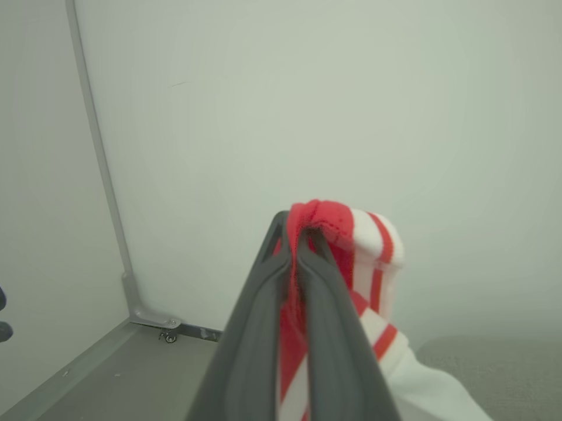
Question: Compared to point (426, 123), how much farther from the lens is point (200, 305)?
Answer: Approximately 0.370 meters.

Question: Compared to point (226, 55), how much farther from the lens is point (168, 210)?
Answer: Approximately 0.189 meters.

Question: How far does point (54, 239) lie from the point of view of this shot?
Answer: Approximately 0.871 meters.

Question: For this image, determine the depth of point (13, 196).
Answer: Approximately 0.681 meters.

Question: How far off is point (449, 334) from whoever took this picture?
Answer: Approximately 0.725 meters.

